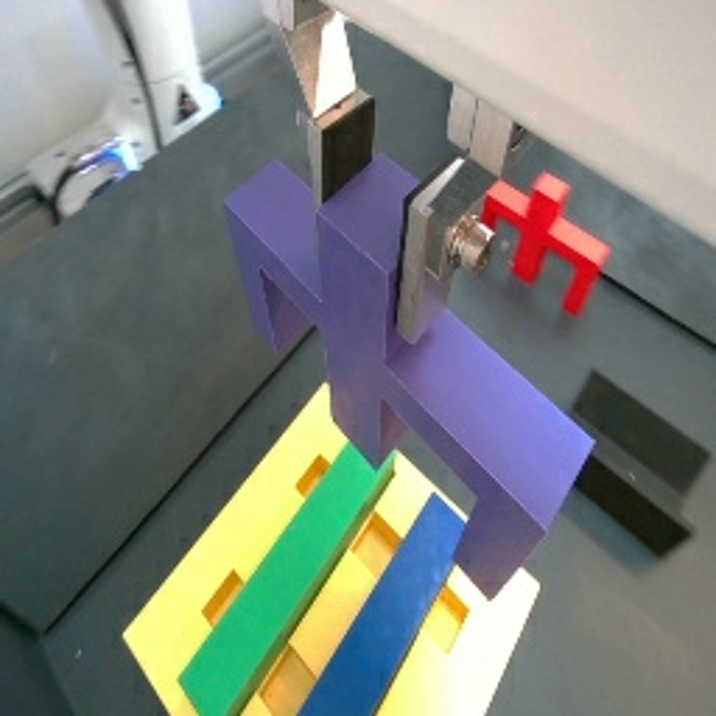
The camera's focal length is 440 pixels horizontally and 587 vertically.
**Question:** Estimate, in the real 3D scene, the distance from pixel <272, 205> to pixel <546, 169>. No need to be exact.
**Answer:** 53 centimetres

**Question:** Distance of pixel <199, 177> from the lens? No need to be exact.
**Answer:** 45 centimetres

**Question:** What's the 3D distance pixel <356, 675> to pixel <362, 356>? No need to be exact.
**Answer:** 21 centimetres

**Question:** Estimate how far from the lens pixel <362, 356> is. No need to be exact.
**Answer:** 16 centimetres

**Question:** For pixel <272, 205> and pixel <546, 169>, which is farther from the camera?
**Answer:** Pixel <546, 169>

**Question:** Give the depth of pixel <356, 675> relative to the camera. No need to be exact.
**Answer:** 29 centimetres

